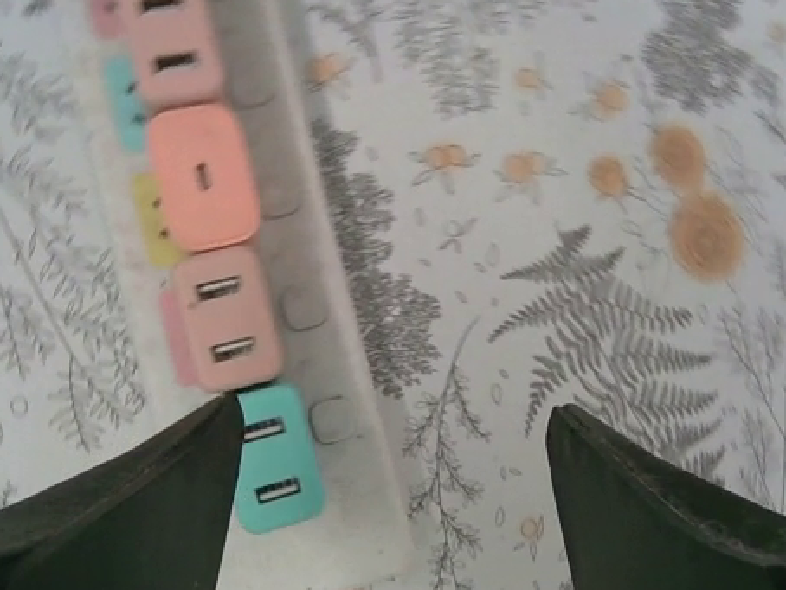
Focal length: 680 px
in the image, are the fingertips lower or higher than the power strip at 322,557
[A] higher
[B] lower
A
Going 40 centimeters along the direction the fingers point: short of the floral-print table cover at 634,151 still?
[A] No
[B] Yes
A
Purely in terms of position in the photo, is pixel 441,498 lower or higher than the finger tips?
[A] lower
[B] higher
A
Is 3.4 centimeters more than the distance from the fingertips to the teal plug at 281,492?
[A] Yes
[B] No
B
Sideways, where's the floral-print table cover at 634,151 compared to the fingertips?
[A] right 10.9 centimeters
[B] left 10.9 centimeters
A
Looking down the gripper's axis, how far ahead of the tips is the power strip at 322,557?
1.1 centimeters
